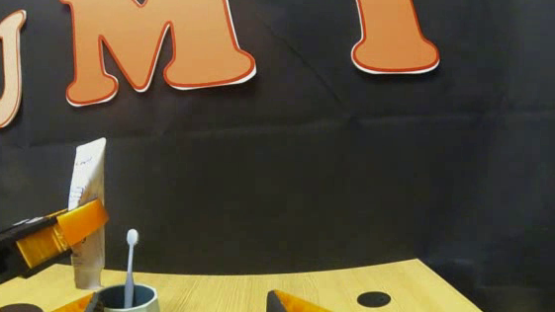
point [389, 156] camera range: 0.498 metres
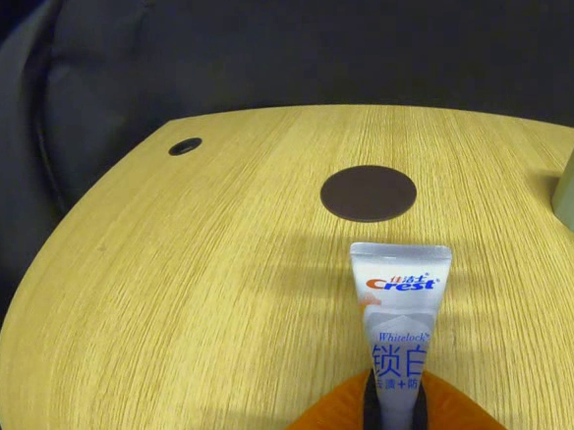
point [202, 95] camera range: 0.619 metres
